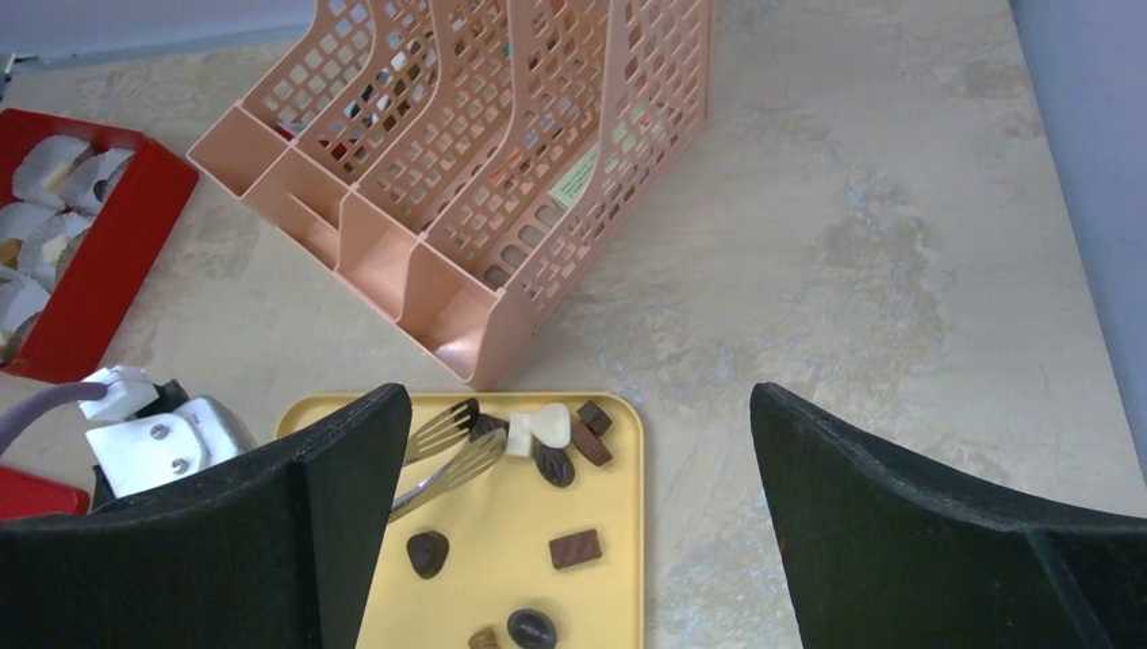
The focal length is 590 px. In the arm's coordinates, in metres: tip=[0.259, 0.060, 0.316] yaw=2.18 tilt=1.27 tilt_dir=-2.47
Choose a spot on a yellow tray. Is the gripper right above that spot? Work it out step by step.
Yellow tray: at (499, 519)
Spot straight below the gripper: (655, 503)
Gap right in the picture ≈ -0.117 m
Gap up in the picture ≈ -0.011 m
Picture right, in the arm's axes = (cos(yaw), sin(yaw)) = (cos(2.18), sin(2.18)) = (-0.572, 0.820)
Picture up, in the arm's axes = (-sin(yaw), cos(yaw)) = (-0.820, -0.572)
Move = gap right × picture right + gap up × picture up = -0.117 × (-0.572, 0.820) + (-0.011) × (-0.820, -0.572) = (0.076, -0.090) m
Goal = tip + move = (0.259, 0.060) + (0.076, -0.090) = (0.335, -0.030) m
Length of the move = √(0.076² + (-0.090)²) = 0.118 m
Lined up (within 0.02 m)? 0.118 ≥ 0.02, so no
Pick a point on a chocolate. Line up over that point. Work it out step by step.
Chocolate: at (575, 548)
Spot straight below the gripper: (655, 503)
Gap right in the picture ≈ -0.056 m
Gap up in the picture ≈ -0.032 m
Picture right, in the arm's axes = (cos(yaw), sin(yaw)) = (cos(2.18), sin(2.18)) = (-0.572, 0.820)
Picture up, in the arm's axes = (-sin(yaw), cos(yaw)) = (-0.820, -0.572)
Move = gap right × picture right + gap up × picture up = -0.056 × (-0.572, 0.820) + (-0.032) × (-0.820, -0.572) = (0.058, -0.028) m
Goal = tip + move = (0.259, 0.060) + (0.058, -0.028) = (0.317, 0.032) m
Length of the move = √(0.058² + (-0.028)²) = 0.064 m
Lined up before moving (within 0.02 m)? 0.064 ≥ 0.02, so no
